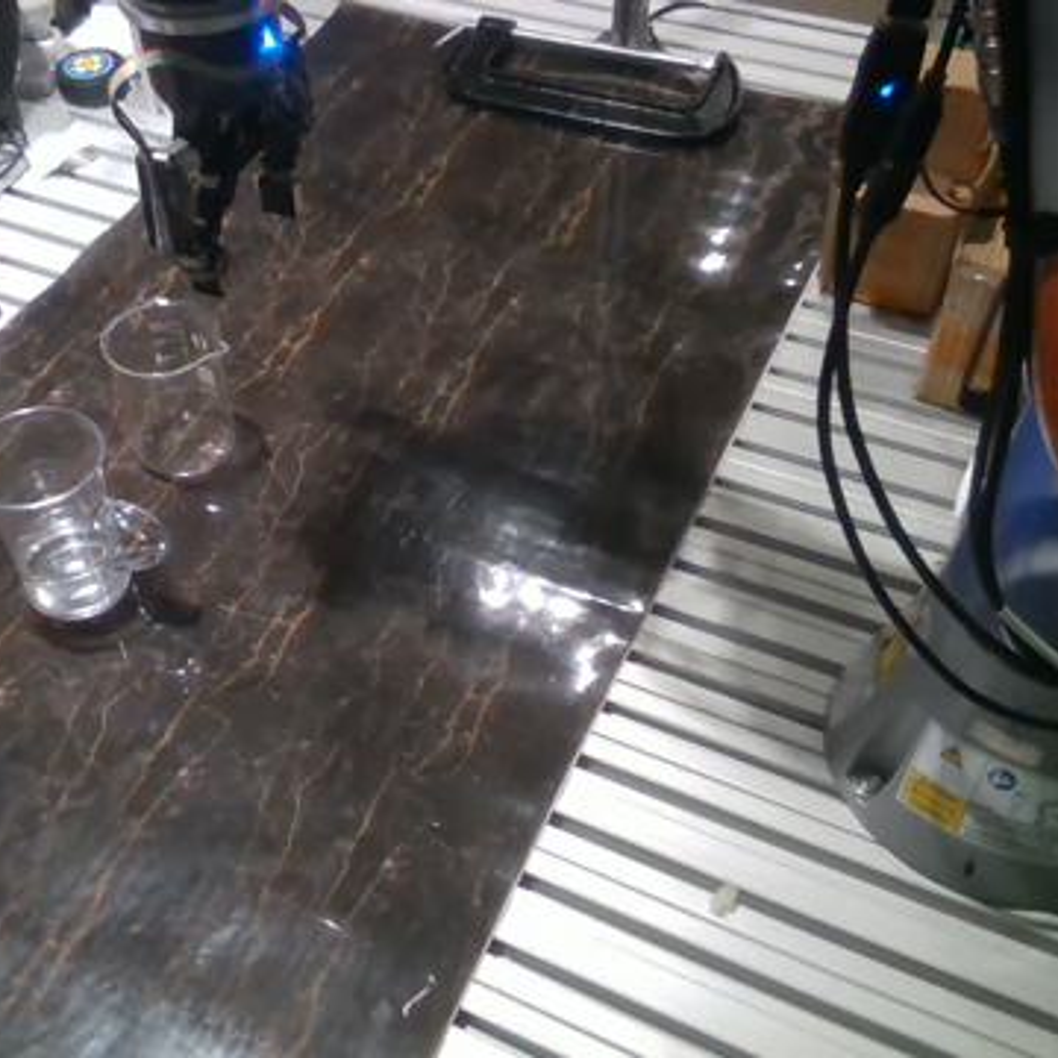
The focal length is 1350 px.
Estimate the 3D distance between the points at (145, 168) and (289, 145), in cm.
12.2
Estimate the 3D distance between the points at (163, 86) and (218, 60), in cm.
4.0
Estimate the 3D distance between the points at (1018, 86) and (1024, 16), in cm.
2.6
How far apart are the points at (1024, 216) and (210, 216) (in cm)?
43.8
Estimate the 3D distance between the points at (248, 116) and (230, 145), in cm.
2.8
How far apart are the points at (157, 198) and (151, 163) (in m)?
0.020
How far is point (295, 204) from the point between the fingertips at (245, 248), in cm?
4.6
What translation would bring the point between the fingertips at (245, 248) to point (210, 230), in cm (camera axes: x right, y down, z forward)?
-1.1, 0.4, -6.6
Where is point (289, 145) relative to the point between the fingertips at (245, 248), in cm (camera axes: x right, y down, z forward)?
2.9, -5.9, -1.6
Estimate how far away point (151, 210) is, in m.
0.746
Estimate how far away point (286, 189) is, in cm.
84.8
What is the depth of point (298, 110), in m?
0.822
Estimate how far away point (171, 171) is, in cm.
72.2
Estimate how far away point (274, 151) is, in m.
0.832
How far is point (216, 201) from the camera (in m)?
0.762
